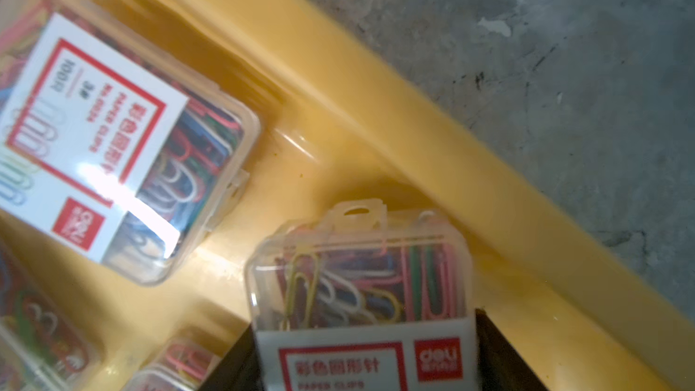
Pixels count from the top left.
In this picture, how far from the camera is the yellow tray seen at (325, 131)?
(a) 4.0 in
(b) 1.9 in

(a)

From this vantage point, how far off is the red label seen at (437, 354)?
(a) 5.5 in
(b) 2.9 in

(b)

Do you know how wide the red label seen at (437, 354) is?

0.4 in

